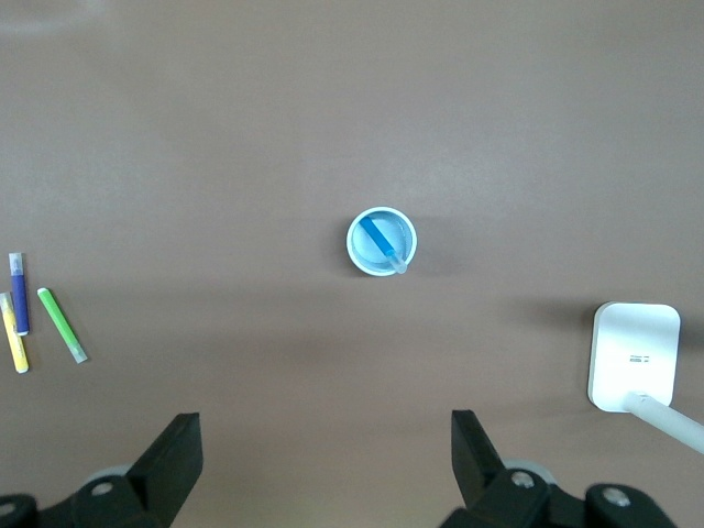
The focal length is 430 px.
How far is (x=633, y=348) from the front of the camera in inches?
24.88

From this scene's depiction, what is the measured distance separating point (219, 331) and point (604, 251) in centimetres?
60.4

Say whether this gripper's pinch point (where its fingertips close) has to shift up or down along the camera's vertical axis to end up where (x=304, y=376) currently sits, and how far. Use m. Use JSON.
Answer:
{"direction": "down", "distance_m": 0.116}

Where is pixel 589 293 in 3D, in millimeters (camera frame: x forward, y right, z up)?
(643, 356, -42)

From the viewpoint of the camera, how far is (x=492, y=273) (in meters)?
0.65

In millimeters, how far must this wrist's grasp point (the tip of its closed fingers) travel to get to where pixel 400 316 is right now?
502

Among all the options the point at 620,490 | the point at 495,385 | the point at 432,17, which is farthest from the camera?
the point at 495,385

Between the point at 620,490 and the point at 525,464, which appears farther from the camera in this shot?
the point at 525,464

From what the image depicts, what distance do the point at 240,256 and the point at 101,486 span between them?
1.873 ft

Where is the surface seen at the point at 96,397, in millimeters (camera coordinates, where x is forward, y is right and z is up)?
(691, -424, -216)

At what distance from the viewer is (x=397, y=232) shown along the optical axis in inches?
24.84

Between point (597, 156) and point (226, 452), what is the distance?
740mm

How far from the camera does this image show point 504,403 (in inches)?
26.21

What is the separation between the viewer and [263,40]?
0.62 meters

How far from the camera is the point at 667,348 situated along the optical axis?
0.63m

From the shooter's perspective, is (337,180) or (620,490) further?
(337,180)

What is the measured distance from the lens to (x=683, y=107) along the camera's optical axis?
0.61 metres

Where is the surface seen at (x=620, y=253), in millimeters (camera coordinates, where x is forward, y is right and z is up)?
(635, 401, 18)

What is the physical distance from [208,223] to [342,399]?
13.65 inches

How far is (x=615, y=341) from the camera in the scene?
63.3 cm

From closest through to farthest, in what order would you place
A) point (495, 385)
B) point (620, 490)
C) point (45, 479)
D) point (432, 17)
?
point (620, 490), point (432, 17), point (495, 385), point (45, 479)

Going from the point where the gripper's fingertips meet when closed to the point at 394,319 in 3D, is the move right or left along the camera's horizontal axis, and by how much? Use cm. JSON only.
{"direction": "right", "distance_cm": 7.2}

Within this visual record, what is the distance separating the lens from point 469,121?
0.63 meters

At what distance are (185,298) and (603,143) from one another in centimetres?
67.5

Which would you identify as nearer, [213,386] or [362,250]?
[362,250]

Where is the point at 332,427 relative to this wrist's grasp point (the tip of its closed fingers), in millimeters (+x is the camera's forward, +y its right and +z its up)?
(518, -24, -200)

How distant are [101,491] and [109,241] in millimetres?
655
